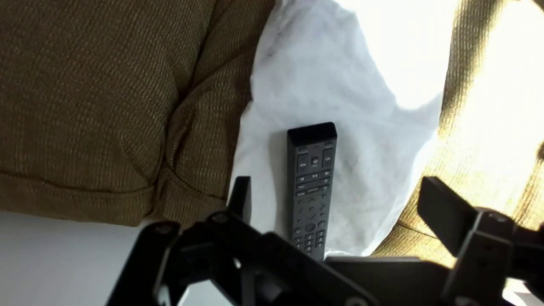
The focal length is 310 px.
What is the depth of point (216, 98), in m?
0.30
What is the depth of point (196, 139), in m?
0.30
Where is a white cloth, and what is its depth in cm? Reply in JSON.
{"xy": [350, 67], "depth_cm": 29.2}
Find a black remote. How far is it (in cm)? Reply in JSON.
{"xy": [312, 138], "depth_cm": 27.5}
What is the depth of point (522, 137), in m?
0.33
